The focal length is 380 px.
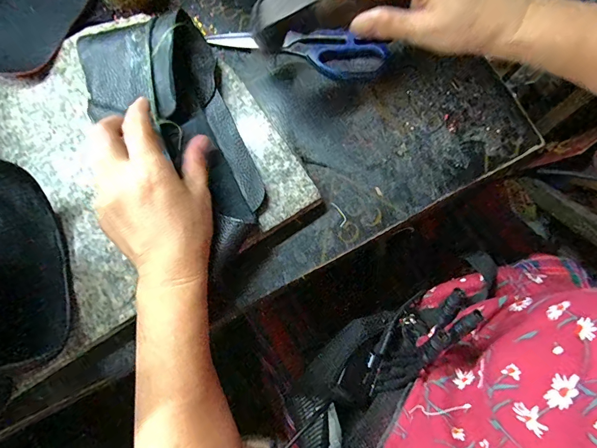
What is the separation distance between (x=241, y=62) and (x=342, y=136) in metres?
0.13

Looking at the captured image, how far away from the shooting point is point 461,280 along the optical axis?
411mm

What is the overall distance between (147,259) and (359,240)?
0.18 m

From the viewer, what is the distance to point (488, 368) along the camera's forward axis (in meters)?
0.27

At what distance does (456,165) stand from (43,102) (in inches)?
15.43

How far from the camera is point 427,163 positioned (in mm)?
351

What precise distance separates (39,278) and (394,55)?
0.38 metres

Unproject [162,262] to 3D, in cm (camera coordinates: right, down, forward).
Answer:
(-9.9, 2.8, 27.7)

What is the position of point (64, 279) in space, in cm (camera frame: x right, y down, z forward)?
(-19.7, 4.7, 32.2)

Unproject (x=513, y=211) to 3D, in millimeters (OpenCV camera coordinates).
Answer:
(516, -31, 915)

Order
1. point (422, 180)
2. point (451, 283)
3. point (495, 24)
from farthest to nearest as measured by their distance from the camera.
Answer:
point (451, 283) > point (422, 180) > point (495, 24)

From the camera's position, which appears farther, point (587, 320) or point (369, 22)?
point (369, 22)

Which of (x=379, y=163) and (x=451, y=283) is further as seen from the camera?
(x=451, y=283)

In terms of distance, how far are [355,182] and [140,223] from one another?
18.8cm

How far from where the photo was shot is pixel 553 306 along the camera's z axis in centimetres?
26.7

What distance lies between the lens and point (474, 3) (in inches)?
10.77

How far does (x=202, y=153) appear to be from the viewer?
31.6 cm

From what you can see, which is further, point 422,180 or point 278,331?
point 278,331

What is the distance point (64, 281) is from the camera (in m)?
0.32

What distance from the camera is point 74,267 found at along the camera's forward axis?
0.33 meters

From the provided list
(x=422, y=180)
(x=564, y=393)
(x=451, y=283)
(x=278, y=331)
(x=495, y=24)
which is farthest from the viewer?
(x=278, y=331)

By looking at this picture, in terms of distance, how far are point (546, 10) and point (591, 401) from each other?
25.7 centimetres

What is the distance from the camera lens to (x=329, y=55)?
0.37 metres
